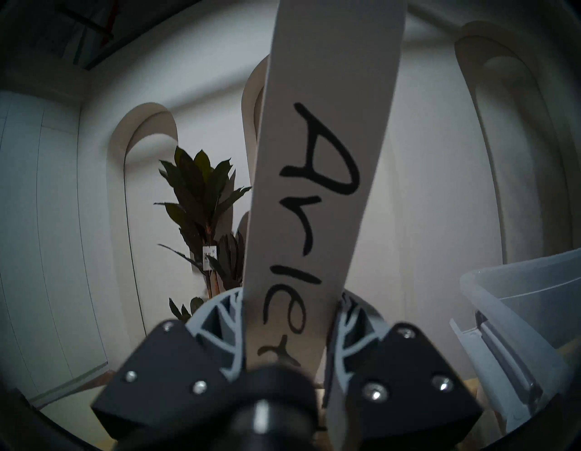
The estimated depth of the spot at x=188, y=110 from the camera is 1.4 m.
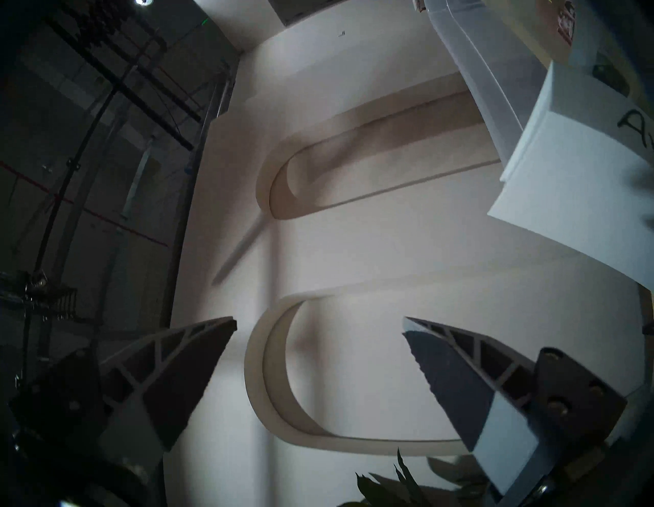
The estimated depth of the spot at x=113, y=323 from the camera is 2.9 m.
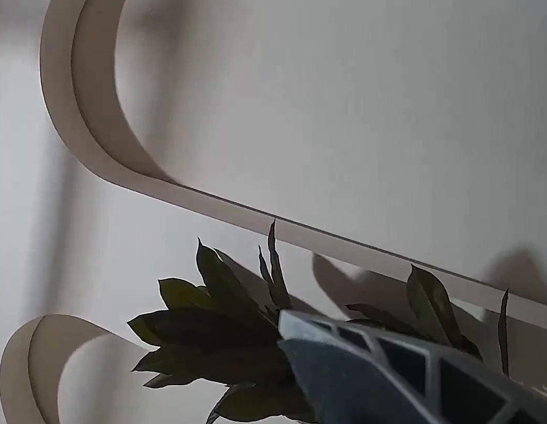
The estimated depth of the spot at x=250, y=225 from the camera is 1.5 m.
